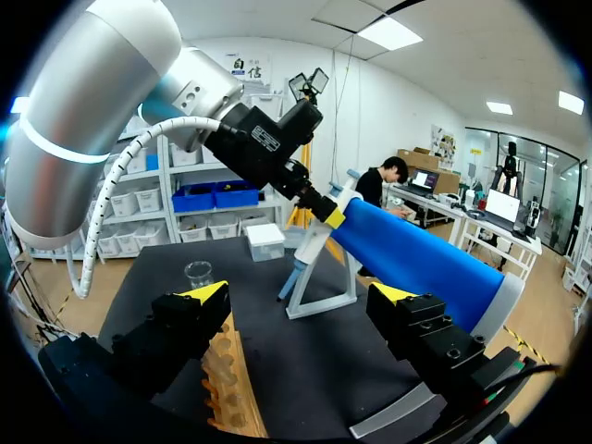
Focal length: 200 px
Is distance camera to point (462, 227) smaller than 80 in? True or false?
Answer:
False.
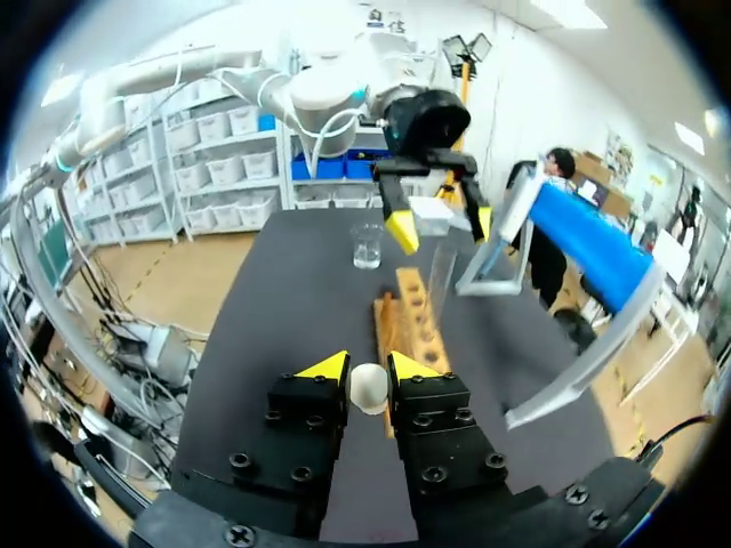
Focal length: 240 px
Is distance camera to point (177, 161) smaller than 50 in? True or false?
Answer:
False.
